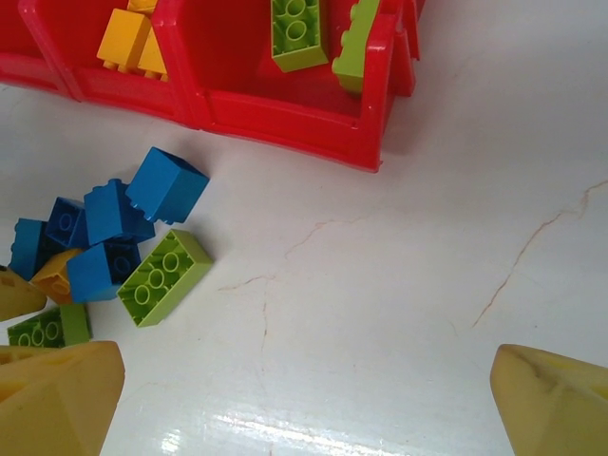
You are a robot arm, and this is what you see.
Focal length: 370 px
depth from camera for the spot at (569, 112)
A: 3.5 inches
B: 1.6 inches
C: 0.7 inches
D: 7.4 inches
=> D: 7.4 inches
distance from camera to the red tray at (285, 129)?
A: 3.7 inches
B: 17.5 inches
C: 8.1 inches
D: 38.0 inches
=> C: 8.1 inches
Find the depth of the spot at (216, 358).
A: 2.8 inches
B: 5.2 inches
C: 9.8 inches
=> C: 9.8 inches
